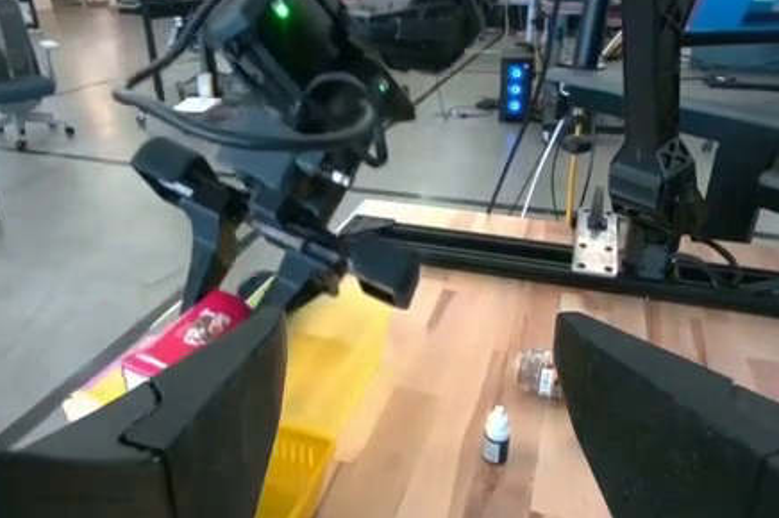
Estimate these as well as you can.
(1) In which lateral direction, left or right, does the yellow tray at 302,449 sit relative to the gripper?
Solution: Left, judging by the image.
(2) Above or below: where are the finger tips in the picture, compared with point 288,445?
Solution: In the picture, the finger tips are above point 288,445.
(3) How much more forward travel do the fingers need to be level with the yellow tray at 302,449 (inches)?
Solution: I'd say 9.1 inches.
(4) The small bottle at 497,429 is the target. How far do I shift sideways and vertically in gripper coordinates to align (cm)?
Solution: It's 8.5 centimetres to the right and 23.3 centimetres down in the gripper's frame.
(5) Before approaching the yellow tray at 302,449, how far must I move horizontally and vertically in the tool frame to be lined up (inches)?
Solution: The sideways and vertical offset from the gripper's axis to the yellow tray at 302,449 is 2.3 inches to the left and 8.9 inches down.
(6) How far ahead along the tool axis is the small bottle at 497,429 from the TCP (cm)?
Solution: 26.2 centimetres or so.
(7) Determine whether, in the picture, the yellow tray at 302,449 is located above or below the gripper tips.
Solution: In the picture, the yellow tray at 302,449 is below the gripper tips.
